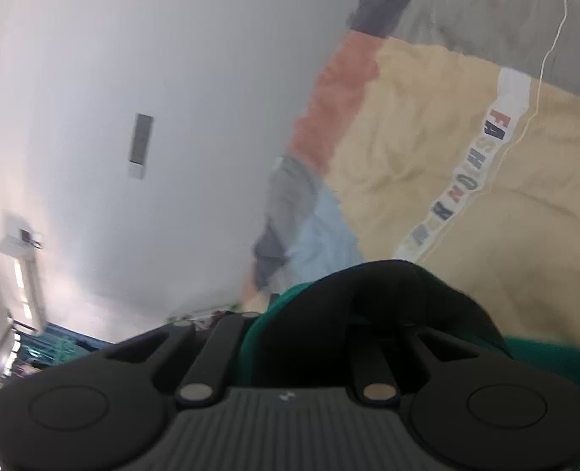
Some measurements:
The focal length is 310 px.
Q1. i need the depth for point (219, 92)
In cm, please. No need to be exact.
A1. 151 centimetres

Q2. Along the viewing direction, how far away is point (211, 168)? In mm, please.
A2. 1683 millimetres

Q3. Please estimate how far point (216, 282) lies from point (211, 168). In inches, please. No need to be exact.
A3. 30 inches

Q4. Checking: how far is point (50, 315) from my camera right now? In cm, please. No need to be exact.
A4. 186 centimetres

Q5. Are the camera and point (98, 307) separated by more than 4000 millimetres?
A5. no

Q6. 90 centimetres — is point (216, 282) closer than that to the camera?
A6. no

